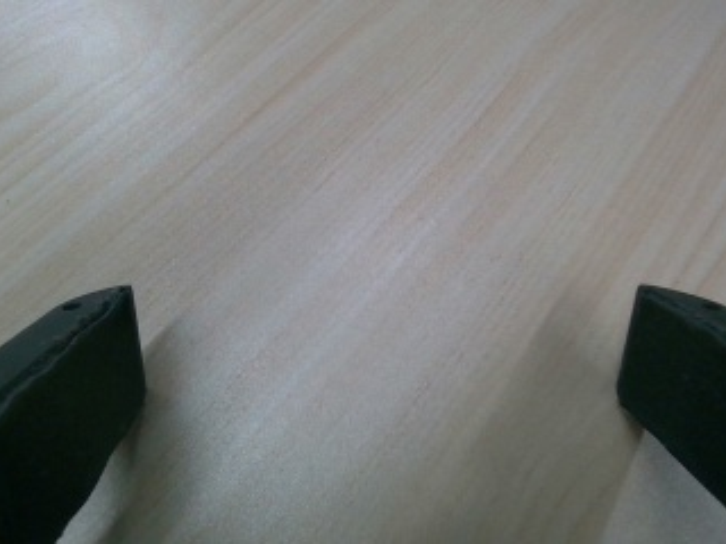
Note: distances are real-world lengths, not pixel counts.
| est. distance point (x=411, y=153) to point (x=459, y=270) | 35 millimeters |
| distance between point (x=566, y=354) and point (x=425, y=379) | 31 millimeters |
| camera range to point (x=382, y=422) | 97 millimeters |
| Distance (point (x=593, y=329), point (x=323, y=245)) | 62 millimeters |
